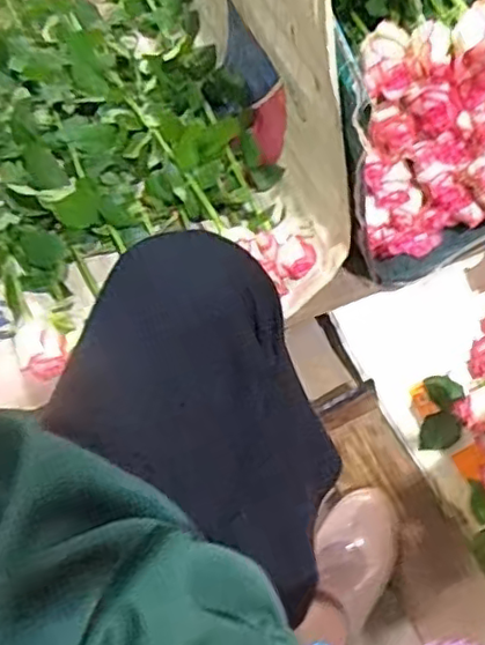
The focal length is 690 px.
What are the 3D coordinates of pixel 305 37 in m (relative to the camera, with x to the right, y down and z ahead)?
(0.057, -0.250, 0.603)

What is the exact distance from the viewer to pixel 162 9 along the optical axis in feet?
3.161

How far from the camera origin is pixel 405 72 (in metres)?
0.575

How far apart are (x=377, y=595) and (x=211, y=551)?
14.97 inches

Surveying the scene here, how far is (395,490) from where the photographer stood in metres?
0.693

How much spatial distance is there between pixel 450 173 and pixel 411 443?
29.1cm

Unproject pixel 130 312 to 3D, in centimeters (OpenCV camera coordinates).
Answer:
(-6.5, -0.6, 43.0)

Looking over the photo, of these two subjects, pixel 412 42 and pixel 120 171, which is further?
pixel 120 171

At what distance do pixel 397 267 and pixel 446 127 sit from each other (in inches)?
7.52

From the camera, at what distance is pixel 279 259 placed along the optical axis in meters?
0.723

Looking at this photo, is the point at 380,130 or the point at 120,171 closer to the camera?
the point at 380,130

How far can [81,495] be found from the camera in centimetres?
33.4

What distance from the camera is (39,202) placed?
79.6 centimetres

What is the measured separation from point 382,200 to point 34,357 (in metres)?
0.369

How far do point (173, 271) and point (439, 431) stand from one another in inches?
16.79

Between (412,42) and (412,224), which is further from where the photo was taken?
(412,224)

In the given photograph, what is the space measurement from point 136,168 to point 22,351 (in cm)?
27.6

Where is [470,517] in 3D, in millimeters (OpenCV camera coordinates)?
(232, 197, 666)

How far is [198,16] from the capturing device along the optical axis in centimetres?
100.9

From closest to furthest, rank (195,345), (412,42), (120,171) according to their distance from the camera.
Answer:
(195,345) < (412,42) < (120,171)

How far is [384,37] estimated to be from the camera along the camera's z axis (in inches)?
22.89

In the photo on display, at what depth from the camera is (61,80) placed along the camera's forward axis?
3.059 ft

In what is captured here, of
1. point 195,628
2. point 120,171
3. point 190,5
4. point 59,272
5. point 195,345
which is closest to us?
point 195,628
